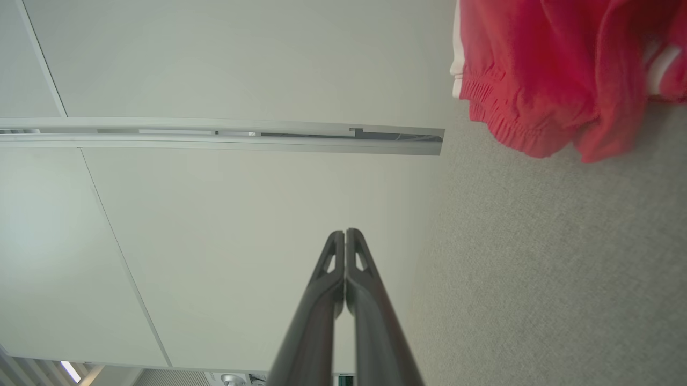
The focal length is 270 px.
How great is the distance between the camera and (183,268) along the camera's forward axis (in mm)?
901

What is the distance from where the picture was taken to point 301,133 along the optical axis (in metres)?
0.711

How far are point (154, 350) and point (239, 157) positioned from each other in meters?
0.939

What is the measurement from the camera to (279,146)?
0.726 m

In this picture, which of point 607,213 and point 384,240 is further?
point 384,240

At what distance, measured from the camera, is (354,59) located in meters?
0.628

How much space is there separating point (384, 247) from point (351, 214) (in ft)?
0.520

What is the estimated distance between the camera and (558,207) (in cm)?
16.9

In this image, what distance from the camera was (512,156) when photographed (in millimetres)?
219

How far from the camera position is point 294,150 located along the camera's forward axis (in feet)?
2.393

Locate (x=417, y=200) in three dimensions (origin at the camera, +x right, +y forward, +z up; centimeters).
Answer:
(22.4, 77.8, 3.6)

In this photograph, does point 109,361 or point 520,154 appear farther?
point 109,361

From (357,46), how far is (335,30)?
6.1 centimetres

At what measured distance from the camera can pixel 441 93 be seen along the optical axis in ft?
2.142

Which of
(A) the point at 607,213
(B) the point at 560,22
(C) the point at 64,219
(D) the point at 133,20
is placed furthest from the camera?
(C) the point at 64,219

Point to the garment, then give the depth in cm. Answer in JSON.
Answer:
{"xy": [557, 70], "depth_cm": 12.5}

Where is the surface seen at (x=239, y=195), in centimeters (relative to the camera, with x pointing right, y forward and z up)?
(-30.4, 78.8, 5.1)

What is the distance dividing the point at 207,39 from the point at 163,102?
0.670 ft
